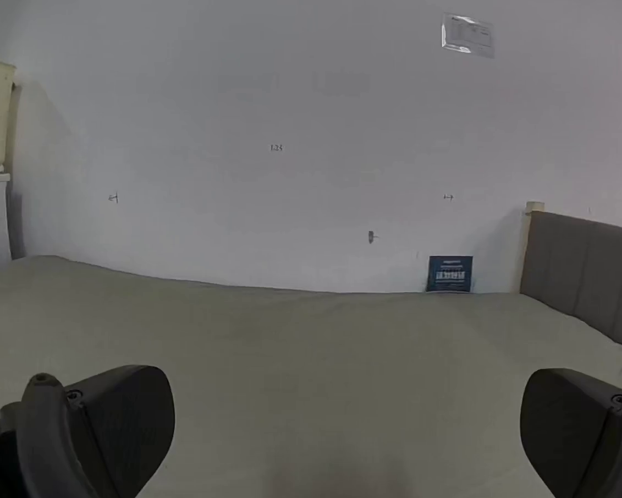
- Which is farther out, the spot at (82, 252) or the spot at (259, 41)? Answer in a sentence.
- The spot at (82, 252) is the farther one.
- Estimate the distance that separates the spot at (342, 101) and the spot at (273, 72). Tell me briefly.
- ~26 centimeters
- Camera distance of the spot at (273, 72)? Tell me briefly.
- Roughly 94 centimeters.
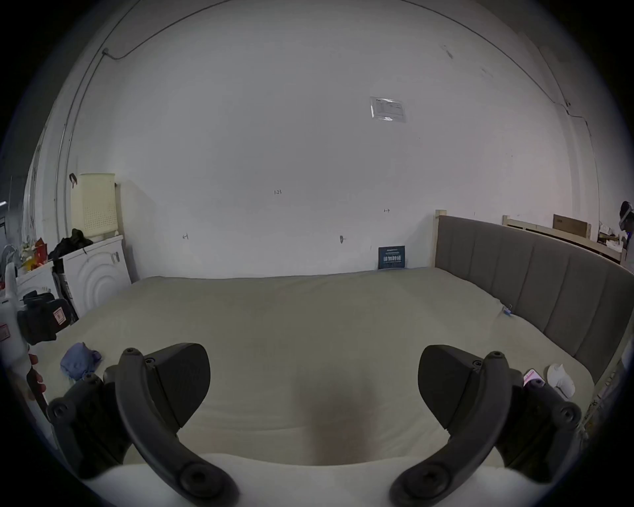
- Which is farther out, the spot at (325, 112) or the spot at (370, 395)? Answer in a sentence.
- The spot at (325, 112) is the farther one.
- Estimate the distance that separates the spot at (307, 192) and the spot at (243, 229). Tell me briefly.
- ~42 centimeters
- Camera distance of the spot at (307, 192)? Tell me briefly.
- Roughly 98 centimeters.
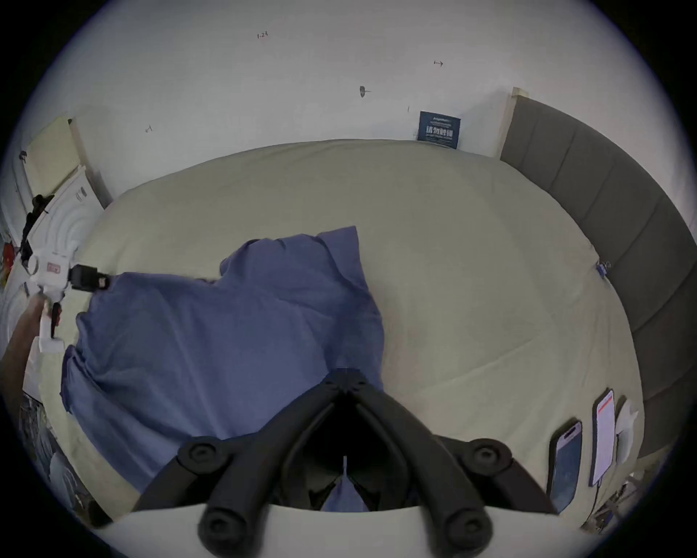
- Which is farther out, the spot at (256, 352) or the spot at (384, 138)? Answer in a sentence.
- The spot at (384, 138) is the farther one.
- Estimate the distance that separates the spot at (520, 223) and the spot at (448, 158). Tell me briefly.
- ~34 centimeters
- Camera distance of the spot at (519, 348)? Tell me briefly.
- Roughly 18 centimeters.
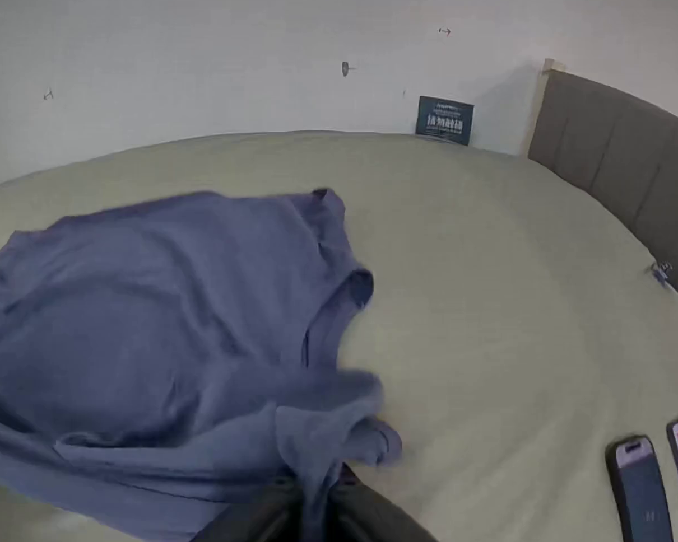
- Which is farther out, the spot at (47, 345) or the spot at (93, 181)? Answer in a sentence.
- The spot at (93, 181) is the farther one.
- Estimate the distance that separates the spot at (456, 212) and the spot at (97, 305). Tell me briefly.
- ~49 centimeters
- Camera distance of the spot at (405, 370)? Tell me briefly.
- Roughly 25 centimeters.
